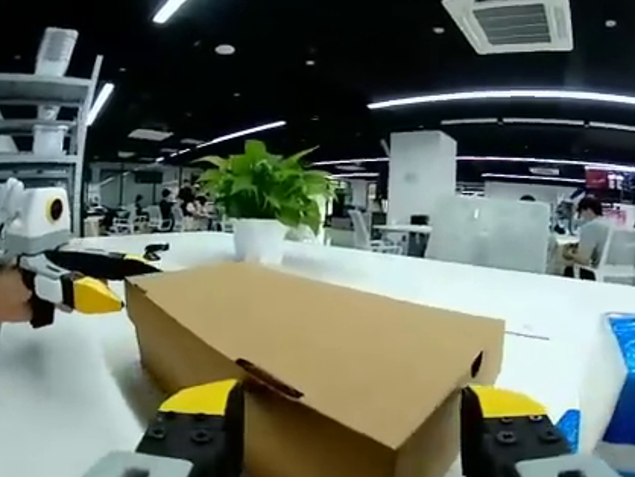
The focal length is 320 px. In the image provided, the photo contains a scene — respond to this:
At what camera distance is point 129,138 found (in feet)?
16.738

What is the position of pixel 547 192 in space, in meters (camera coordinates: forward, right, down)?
(4.575, 4.064, -0.853)

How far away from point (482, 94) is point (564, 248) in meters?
2.198

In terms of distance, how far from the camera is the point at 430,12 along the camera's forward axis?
2.119m

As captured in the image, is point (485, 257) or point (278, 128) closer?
point (485, 257)

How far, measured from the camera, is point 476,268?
91.5 centimetres

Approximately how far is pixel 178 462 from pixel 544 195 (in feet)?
20.077

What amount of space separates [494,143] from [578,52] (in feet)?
10.449

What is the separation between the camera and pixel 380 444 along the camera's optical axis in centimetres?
8.0

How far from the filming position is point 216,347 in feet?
0.455

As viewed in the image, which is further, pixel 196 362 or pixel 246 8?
pixel 246 8

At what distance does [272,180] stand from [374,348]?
707 millimetres

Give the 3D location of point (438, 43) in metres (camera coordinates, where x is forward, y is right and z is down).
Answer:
(2.570, 1.153, -1.947)

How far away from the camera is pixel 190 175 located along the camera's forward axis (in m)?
5.580

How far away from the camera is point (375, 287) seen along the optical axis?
666 millimetres

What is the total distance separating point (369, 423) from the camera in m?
0.088

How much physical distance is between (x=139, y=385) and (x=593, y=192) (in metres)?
3.654

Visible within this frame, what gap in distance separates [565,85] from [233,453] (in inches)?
166.91

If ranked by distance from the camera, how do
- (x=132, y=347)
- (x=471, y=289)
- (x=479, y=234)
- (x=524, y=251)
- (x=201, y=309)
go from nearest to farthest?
(x=201, y=309), (x=132, y=347), (x=471, y=289), (x=524, y=251), (x=479, y=234)

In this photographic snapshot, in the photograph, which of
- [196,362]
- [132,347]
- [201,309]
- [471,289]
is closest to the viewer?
[196,362]

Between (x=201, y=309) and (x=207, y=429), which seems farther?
(x=201, y=309)

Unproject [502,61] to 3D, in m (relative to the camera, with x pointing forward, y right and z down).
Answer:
(2.579, 1.902, -1.896)

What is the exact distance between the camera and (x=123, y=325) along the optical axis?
0.370m
